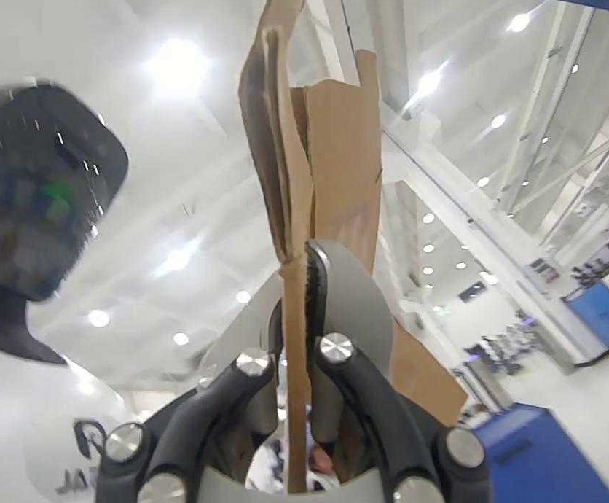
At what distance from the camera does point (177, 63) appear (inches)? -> About 130.8 inches.
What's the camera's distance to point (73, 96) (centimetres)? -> About 34.5 centimetres.
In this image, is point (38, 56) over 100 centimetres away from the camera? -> Yep.
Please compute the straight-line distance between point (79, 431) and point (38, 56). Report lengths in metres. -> About 3.643 metres.
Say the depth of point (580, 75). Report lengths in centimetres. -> About 437.8 centimetres.
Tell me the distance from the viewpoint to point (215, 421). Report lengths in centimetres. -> About 7.2 centimetres.
